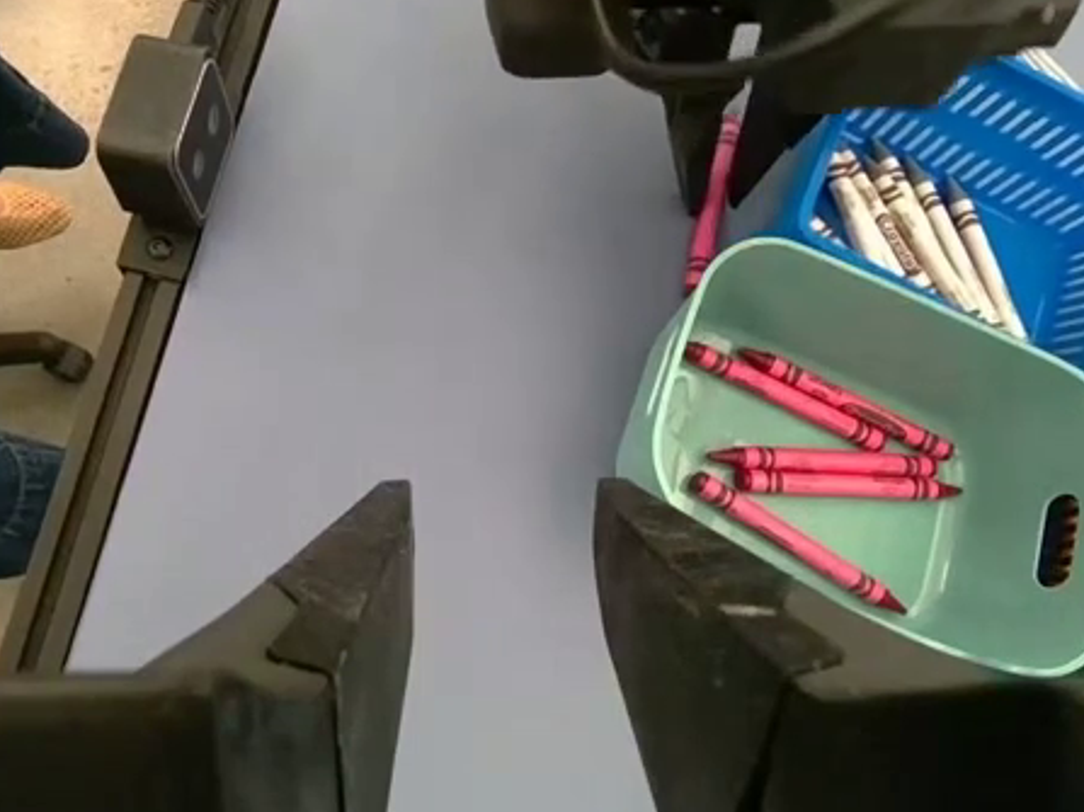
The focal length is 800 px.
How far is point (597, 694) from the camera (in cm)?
27.3
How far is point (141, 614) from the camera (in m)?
0.260
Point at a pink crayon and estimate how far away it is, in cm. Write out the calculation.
Position in the image: (711, 490)
Endpoints: (692, 477), (904, 612)
Apparent size = sqrt((904 - 692)^2 + (612 - 477)^2) = 251 px
True size: about 9.4 cm
Distance = focal length * true size / apparent size = 800 * 9.4 / 251 = 30.0 cm
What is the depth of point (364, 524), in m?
0.090
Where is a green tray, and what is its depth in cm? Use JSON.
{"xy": [786, 301], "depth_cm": 27.8}
